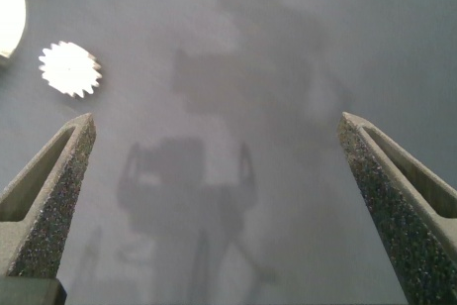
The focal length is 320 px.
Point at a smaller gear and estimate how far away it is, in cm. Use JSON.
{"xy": [70, 67], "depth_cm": 28.2}
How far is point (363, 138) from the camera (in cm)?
10.5
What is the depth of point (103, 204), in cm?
30.5
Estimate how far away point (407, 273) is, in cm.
8.6
